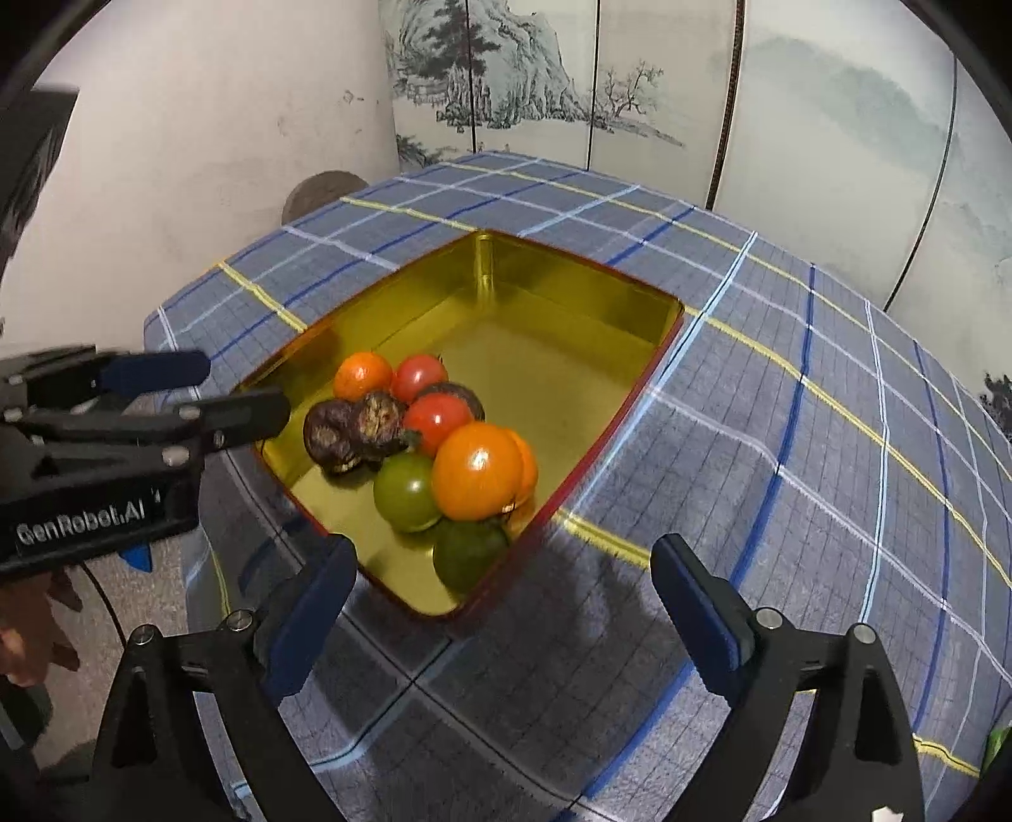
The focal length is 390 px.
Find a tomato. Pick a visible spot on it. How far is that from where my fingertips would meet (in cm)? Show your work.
Where the fingertips would meet: at (505, 536), depth ≈ 12.9 cm
Tomato: at (434, 415), depth ≈ 16.3 cm
Ahead = object depth - fingertip depth = 16.3 - 12.9 = 3.4 cm
Right of the fingertips ≈ -3.0 cm
Down from the fingertips ≈ -4.2 cm
Straight-line distance = √(ahead² + right² + down²) = √(3.4² + (-3.0)² + (-4.2)²) = 6.2 cm
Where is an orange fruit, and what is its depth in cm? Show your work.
Pixel: (479, 463)
Opposite edges: (477, 422), (477, 520)
Span in the image = 520 - 422 = 98 px
Actual span ≈ 3.8 cm
Distance from the camera = focal length × actual span / span in the image = 390 × 3.8 / 98 = 15.1 cm
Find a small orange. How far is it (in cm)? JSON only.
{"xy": [364, 372], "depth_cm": 20.3}
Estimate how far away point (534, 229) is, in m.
0.389
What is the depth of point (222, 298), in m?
0.338
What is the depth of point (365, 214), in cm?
44.2
